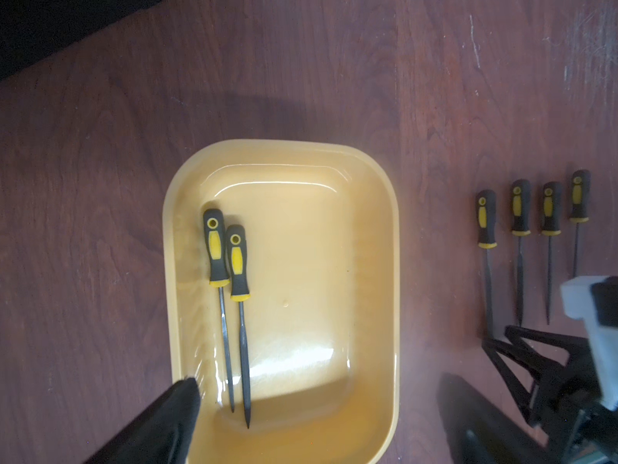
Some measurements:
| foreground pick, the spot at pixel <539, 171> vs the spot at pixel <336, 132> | The spot at pixel <336, 132>. |
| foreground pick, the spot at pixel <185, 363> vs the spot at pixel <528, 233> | The spot at pixel <185, 363>. |
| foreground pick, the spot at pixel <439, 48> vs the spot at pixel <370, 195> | The spot at pixel <370, 195>. |
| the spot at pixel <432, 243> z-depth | 29 cm. |
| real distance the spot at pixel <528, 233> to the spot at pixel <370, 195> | 23 cm. |
